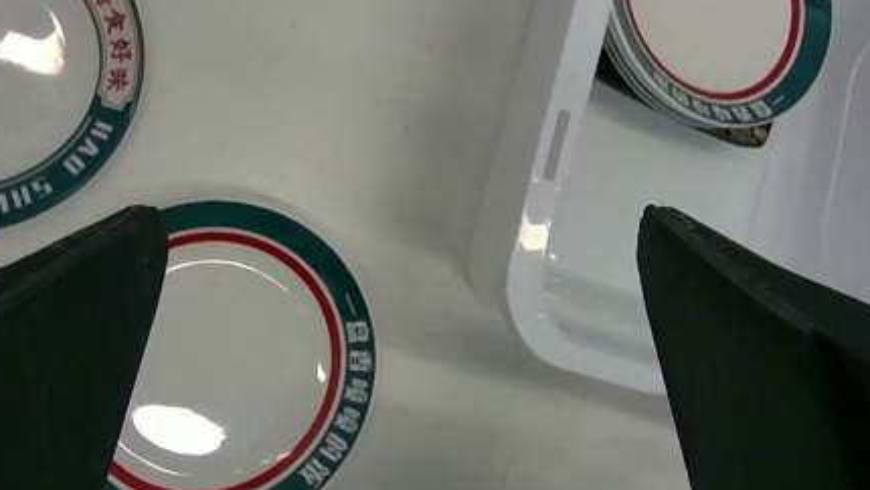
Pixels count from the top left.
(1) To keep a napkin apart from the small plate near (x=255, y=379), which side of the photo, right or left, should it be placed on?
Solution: Right
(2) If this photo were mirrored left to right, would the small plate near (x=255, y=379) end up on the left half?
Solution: No
